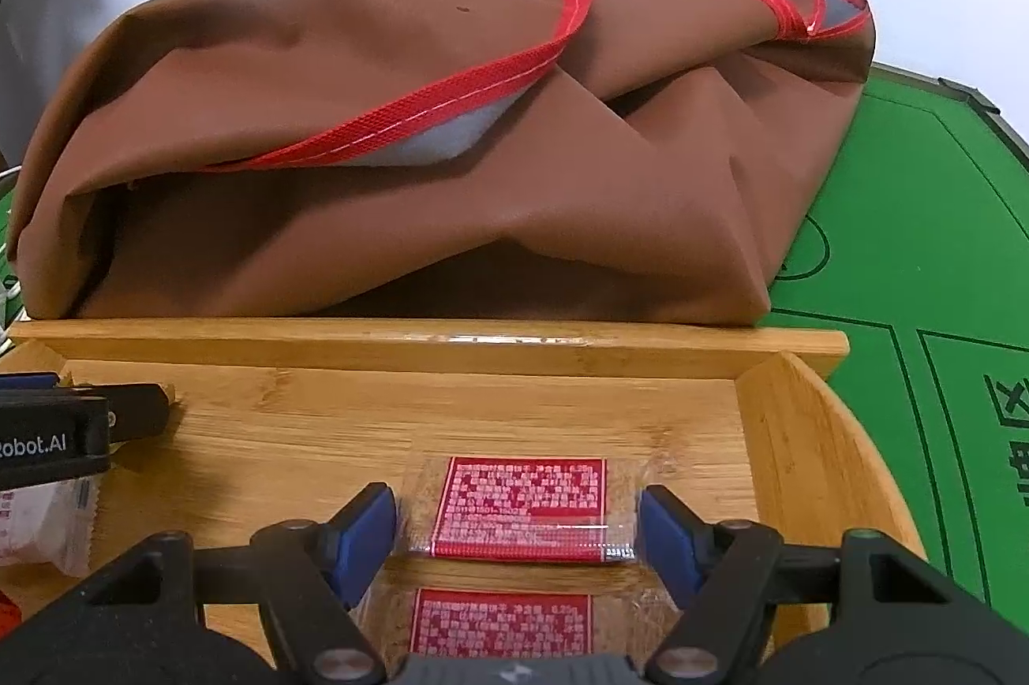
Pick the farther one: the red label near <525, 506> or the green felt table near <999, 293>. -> Probably the green felt table.
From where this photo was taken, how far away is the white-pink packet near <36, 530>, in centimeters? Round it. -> 15 centimeters, roughly.
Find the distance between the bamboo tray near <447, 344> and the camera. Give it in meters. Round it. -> About 0.20 meters from the camera.
